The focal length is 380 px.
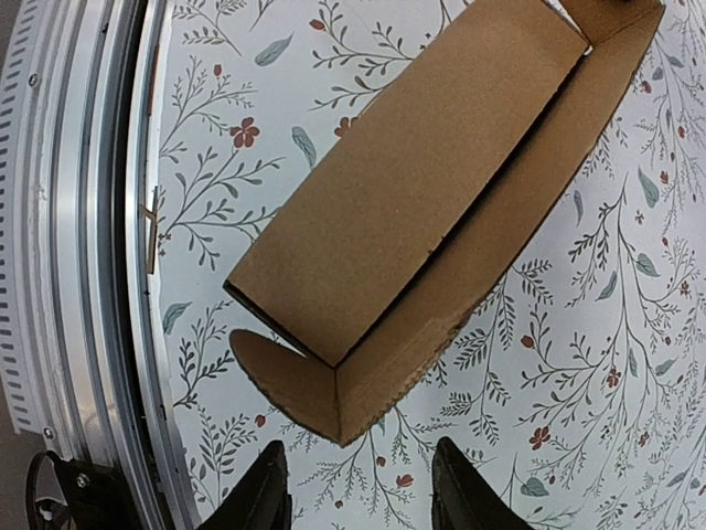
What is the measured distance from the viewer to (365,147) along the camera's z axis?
0.123 metres

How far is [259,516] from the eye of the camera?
2.54 inches

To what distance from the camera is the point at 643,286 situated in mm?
234

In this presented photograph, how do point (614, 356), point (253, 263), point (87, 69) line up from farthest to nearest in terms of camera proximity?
1. point (614, 356)
2. point (87, 69)
3. point (253, 263)

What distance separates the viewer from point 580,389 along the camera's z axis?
23.5 cm

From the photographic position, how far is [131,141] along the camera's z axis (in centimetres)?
22.5

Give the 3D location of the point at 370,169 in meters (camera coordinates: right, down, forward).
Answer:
(0.005, -0.031, 0.122)

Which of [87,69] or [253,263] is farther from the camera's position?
[87,69]

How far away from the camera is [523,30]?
123 mm

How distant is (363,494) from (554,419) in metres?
0.149

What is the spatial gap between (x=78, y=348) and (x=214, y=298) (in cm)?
11.7

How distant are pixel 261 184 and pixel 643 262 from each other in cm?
28.3

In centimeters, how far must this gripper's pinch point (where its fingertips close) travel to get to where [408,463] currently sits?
16.4

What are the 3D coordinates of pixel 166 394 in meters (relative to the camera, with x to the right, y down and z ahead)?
(-0.131, 0.091, 0.227)

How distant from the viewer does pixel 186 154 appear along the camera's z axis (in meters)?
0.210

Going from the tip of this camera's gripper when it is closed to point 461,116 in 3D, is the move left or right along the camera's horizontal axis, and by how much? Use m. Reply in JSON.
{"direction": "right", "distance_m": 0.036}

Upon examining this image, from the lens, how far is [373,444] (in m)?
0.228

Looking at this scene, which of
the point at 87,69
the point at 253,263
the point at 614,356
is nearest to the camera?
the point at 253,263

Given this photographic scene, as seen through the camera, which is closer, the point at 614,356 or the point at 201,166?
the point at 201,166

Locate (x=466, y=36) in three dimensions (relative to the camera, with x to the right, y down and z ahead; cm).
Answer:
(4.3, -8.7, 12.3)

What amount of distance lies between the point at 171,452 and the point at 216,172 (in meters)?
0.211

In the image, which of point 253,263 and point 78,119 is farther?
point 78,119

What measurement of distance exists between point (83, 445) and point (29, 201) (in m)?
0.191

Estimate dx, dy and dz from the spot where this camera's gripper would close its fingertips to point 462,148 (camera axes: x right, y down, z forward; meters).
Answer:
(0.035, -0.091, 0.026)

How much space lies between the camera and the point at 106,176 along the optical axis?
21.5 cm

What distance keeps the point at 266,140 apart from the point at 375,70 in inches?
3.19

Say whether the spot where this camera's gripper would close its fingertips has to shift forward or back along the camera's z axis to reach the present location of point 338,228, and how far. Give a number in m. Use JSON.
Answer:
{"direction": "forward", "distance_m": 0.028}
